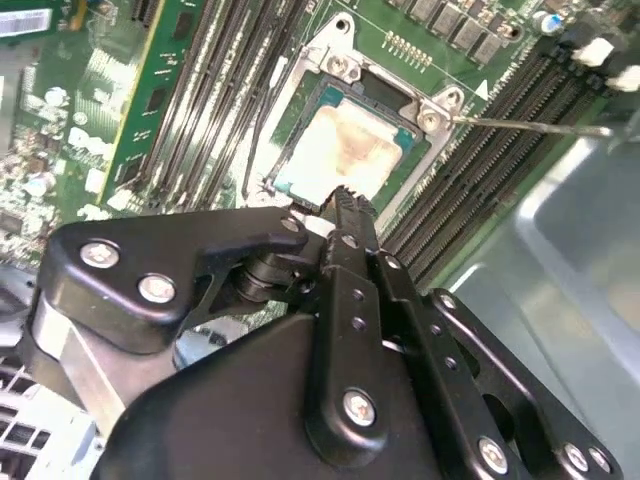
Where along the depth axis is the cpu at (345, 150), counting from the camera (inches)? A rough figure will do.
Approximately 7 inches.

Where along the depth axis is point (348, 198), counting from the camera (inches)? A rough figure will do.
Approximately 6 inches.

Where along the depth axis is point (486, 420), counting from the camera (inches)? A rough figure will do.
Approximately 3 inches.

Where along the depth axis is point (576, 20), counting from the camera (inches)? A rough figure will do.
Approximately 6 inches.

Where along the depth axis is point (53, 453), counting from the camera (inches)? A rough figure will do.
Approximately 8 inches.

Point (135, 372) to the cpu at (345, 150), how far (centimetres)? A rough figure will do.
It comes to 13 centimetres.

